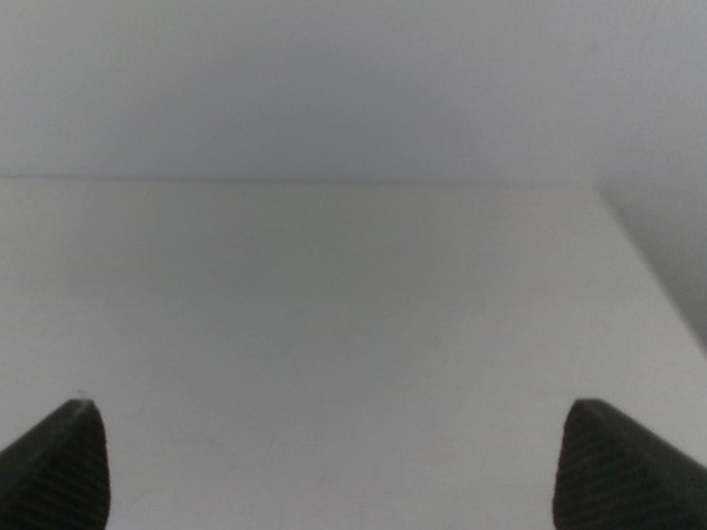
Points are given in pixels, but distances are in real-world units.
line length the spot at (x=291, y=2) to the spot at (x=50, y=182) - 9.8 inches.
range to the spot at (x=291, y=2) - 22.4 inches.
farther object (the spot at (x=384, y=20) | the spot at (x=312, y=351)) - The spot at (x=384, y=20).
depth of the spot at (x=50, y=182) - 23.9 inches.
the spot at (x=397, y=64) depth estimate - 23.5 inches.
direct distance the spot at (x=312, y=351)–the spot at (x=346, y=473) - 3.8 inches.
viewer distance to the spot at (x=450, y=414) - 15.3 inches.
